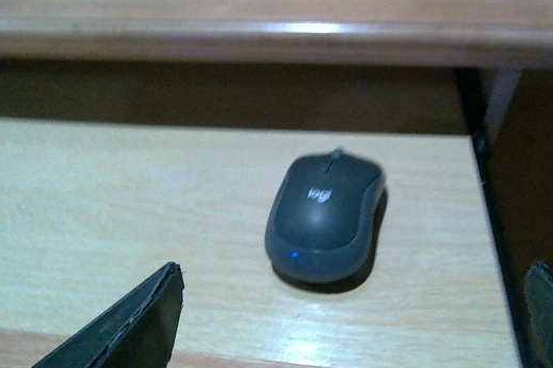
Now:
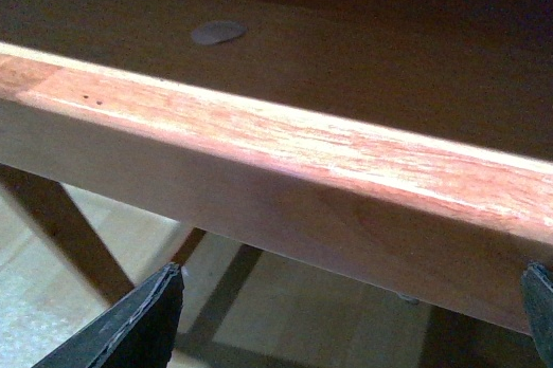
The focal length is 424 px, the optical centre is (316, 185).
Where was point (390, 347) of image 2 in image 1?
hidden
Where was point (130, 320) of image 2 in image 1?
on the gripper
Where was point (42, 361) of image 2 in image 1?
on the gripper
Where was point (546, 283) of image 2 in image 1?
on the gripper
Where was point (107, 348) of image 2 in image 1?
on the gripper
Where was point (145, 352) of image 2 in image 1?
on the gripper
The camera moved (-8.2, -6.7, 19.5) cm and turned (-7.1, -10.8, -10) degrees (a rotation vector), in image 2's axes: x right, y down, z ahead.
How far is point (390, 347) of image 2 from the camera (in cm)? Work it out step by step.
Same point in image 1: hidden, so can't triangulate
Depth ≈ 75.1 cm
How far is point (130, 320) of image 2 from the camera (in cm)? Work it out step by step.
Same point in image 1: it moves with the camera, so can't triangulate
Depth ≈ 7.7 cm
